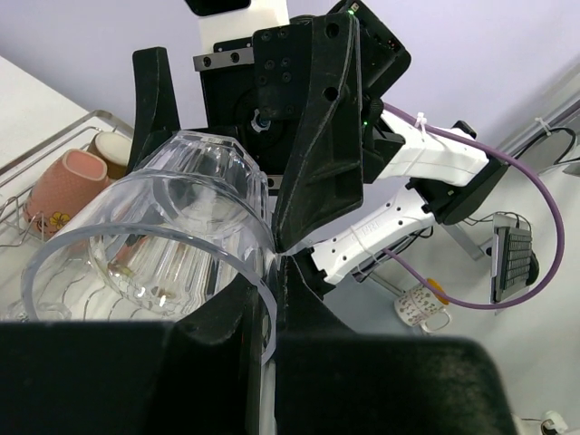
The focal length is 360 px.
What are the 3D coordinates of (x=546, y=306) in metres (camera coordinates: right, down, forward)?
(0.743, 0.250, 1.009)

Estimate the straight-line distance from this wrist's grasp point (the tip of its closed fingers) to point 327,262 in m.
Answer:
0.425

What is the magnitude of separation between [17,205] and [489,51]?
843 mm

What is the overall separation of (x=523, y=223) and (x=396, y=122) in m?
0.678

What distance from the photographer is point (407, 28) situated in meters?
0.663

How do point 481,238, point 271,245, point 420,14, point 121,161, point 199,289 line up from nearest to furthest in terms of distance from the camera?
point 271,245 → point 199,289 → point 121,161 → point 420,14 → point 481,238

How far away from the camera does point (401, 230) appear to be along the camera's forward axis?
1.752ft

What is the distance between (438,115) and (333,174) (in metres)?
0.670

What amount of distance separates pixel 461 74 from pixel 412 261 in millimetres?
498

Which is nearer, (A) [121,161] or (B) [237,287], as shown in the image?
(B) [237,287]

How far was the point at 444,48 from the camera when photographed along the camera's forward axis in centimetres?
67.7

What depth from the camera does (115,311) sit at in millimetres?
153

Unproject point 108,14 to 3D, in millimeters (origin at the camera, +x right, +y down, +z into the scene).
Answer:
(-329, -374, 639)

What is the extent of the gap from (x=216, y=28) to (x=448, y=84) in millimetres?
634

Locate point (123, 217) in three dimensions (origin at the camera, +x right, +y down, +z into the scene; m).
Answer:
(-0.053, -0.001, 0.113)

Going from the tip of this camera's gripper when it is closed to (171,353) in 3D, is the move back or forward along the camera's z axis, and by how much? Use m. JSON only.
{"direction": "back", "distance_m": 0.113}

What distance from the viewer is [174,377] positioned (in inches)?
1.46

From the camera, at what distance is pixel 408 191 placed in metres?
0.538

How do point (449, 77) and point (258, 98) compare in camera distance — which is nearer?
point (258, 98)

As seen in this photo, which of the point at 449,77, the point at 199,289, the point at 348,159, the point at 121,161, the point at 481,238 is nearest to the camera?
the point at 199,289

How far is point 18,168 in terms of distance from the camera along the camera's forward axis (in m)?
0.522

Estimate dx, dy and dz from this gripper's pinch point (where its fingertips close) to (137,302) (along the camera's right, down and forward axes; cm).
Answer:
(-6.3, 2.0, 1.1)

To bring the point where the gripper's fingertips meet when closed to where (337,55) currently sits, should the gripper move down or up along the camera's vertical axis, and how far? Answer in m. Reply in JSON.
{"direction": "up", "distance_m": 0.098}

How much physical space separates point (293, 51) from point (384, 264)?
90.8 centimetres

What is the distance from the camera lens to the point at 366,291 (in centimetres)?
96.3

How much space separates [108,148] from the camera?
506mm

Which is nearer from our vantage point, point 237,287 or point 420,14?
point 237,287
